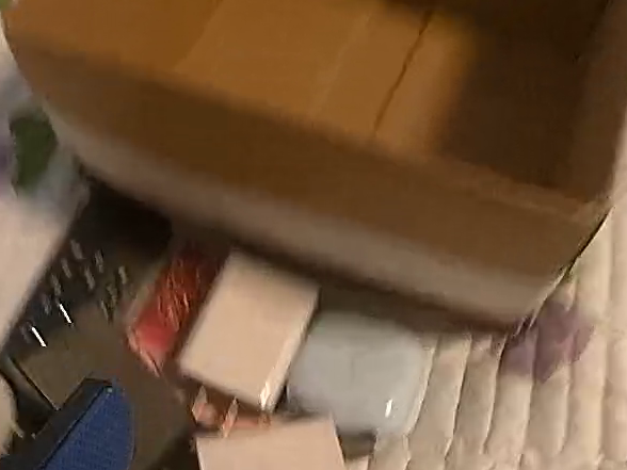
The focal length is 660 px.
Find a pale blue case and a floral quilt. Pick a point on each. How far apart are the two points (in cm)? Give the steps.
Pale blue case: at (358, 384), depth ≈ 24.3 cm
Floral quilt: at (607, 424), depth ≈ 24.2 cm
Difference in the image plane ≈ 9.9 cm
Depth difference = 24.3 − 24.2 = 0.1 cm
Total distance = √(difference in the image plane² + depth difference²) = √(9.9² + 0.1²) = 9.9 cm
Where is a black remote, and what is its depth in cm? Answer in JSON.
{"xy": [70, 282], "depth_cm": 25.2}
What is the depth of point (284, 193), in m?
0.217
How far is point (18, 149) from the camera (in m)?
0.285
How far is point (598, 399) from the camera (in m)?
0.249
